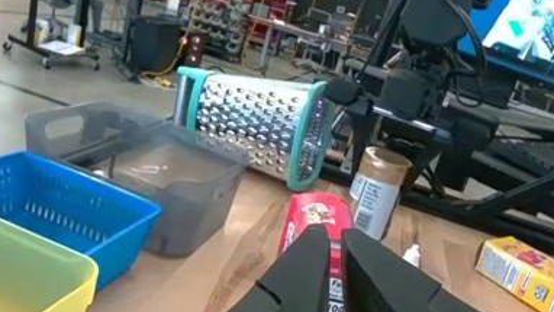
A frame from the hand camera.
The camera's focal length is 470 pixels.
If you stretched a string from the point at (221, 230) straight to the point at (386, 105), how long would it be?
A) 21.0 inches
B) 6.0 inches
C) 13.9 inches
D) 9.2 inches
D) 9.2 inches
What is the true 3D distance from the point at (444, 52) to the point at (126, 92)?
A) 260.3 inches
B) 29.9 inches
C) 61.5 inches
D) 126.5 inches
D) 126.5 inches
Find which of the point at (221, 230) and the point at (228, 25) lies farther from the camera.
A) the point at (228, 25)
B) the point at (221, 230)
A) the point at (228, 25)
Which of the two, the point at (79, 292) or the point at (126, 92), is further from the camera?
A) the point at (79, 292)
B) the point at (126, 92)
B) the point at (126, 92)
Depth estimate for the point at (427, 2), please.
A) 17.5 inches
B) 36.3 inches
A) 17.5 inches
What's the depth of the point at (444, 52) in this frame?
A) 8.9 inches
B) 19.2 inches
B) 19.2 inches
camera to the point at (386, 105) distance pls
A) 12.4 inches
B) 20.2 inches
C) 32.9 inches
B) 20.2 inches
